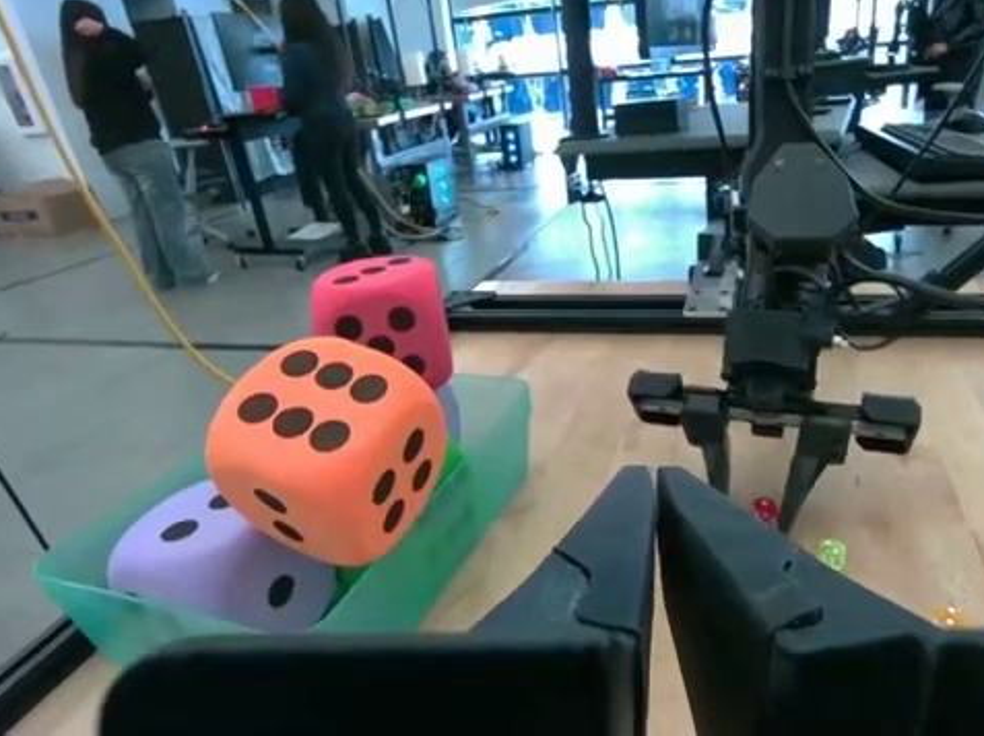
Q1. If you swept your eyes down from the top edge of the picture, which of the light purple die seen at <197, 561> or the orange die seen at <324, 429> would you come to first?
A1. The orange die

Q2. To slide the light purple die seen at <197, 561> toward the centre of the photo, which side of it should you push on, left or right?
A2. Left

Q3. If the light purple die seen at <197, 561> is the target, which direction of camera turn would correct the aim, right or left?
A3. Left

Q4. Going from the top of the image toward the bottom, which do you get to later: the light purple die seen at <197, 561> or the orange die seen at <324, 429>?
A4. The light purple die

